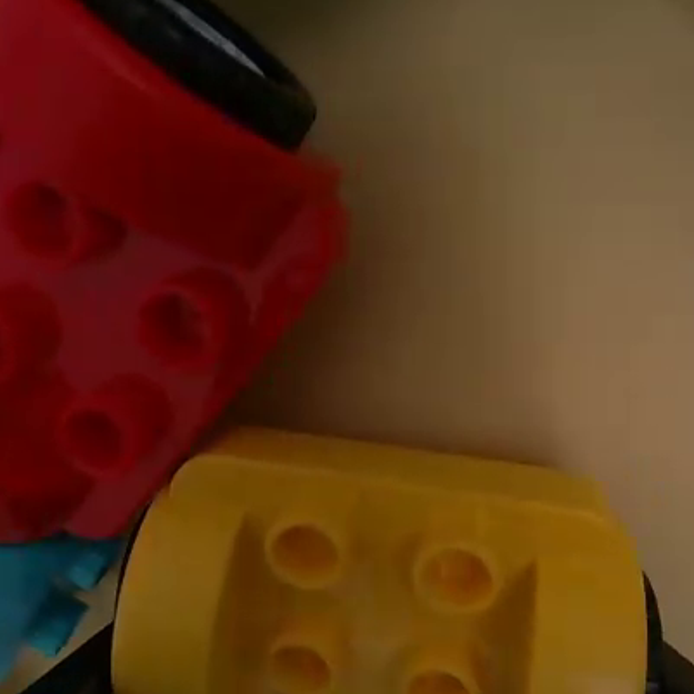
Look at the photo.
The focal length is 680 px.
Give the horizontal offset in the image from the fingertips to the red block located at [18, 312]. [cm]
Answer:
3.7 to the left
